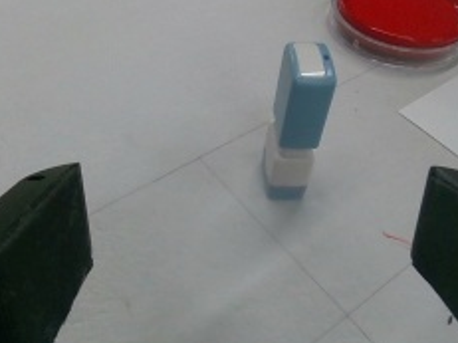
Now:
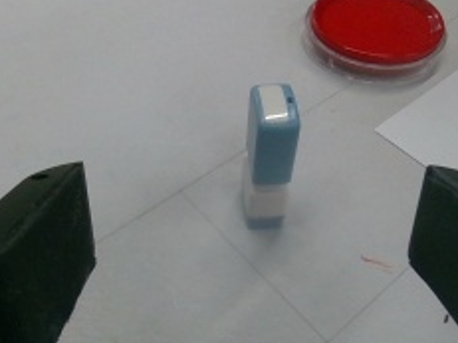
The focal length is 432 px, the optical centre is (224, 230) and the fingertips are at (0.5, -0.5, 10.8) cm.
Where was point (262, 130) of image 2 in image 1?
[296, 87]
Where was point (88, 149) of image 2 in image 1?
[105, 112]
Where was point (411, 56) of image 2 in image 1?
[437, 41]
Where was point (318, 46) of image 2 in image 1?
[343, 26]
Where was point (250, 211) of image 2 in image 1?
[272, 179]
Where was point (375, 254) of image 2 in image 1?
[397, 231]
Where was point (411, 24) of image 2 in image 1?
[438, 10]
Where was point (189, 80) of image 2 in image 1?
[212, 52]
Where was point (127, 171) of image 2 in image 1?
[145, 135]
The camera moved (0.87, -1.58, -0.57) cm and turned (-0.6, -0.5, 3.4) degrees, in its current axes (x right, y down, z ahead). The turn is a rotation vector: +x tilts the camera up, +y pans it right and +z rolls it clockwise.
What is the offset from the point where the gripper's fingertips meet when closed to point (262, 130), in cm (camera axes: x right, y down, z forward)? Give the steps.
Match in image 1: (296, 87)
Lens distortion: small
Corrected for the turn = (296, 87) rotated by (0.6, 0.5, -3.4) degrees = (291, 78)
Parallax in y = 78 - 130 = -52 px
Pixels from centre = 78 - 230 = -152 px
Depth = (focal length * move down - pixels from centre * move ahead) / parallax = (432 * (-1.58) - (-152) * (-0.57)) / (-52) = (-682.56 - 86.64) / (-52) = -769.2 / (-52) = 14.8 cm
Right of the camera = (x - centre x) * depth / focal length = (262 - 224) * 14.8 / 432 = 1.3 cm
Down from the camera = (y - centre y) * depth / focal length = (130 - 230) * 14.8 / 432 = -3.4 cm
Offset = (right, down, depth) - fingertips = (1.3, -3.4, 14.8) - (0.5, -0.5, 10.8) = (0.8, -2.9, 4.0) cm
Between the fingers? no
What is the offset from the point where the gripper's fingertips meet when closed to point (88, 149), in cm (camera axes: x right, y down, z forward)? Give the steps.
Match in image 1: (105, 112)
Lens distortion: small
Corrected for the turn = (105, 112) rotated by (0.6, 0.5, -3.4) degrees = (102, 115)
Parallax in y = 115 - 149 = -34 px
Pixels from centre = 115 - 230 = -115 px
Depth = (focal length * move down - pixels from centre * move ahead) / parallax = (432 * (-1.58) - (-115) * (-0.57)) / (-34) = (-682.56 - 65.55) / (-34) = -748.11 / (-34) = 22.0 cm
Right of the camera = (x - centre x) * depth / focal length = (88 - 224) * 22.0 / 432 = -6.9 cm
Down from the camera = (y - centre y) * depth / focal length = (149 - 230) * 22.0 / 432 = -4.1 cm
Offset = (right, down, depth) - fingertips = (-6.9, -4.1, 22.0) - (0.5, -0.5, 10.8) = (-7.4, -3.6, 11.2) cm
Between the fingers? no
